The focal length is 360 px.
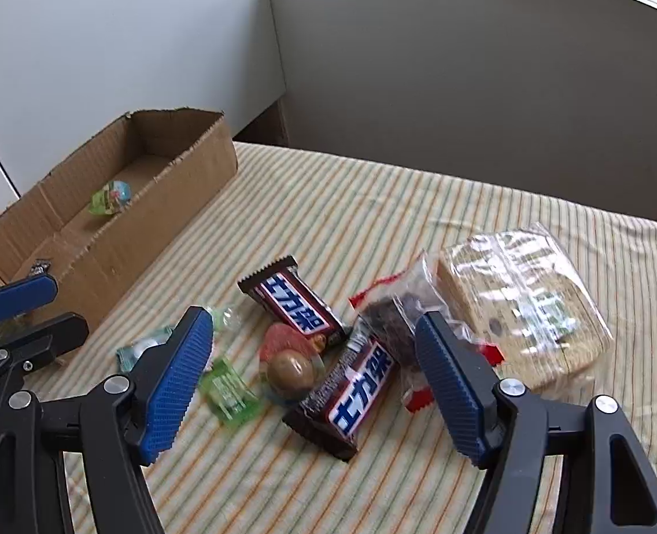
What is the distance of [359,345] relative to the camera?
194 mm

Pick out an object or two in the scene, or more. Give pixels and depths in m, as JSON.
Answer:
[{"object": "round brown sweet", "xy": [290, 372], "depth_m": 0.185}, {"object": "green candy", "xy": [231, 392], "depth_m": 0.194}]

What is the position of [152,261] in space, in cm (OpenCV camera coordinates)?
(-14.4, -0.1, 27.0)

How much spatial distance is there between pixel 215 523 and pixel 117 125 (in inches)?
15.82

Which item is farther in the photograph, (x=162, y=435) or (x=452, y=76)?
(x=452, y=76)

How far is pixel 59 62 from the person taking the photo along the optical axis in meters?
0.285

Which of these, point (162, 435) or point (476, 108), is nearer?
point (162, 435)

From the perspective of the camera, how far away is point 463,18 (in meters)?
0.487

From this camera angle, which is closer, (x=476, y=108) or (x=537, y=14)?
(x=537, y=14)

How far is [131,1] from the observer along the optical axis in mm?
335

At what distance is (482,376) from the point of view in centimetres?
8.3

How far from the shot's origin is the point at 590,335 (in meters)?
0.150

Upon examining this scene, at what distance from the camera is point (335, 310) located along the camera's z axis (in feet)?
0.759

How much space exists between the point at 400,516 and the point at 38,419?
0.161 meters

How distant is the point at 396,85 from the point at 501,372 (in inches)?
25.36

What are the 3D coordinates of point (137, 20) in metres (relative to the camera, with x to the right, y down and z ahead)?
(-0.270, -0.340, 0.360)

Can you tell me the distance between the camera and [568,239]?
0.796 ft

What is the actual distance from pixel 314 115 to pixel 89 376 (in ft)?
2.417
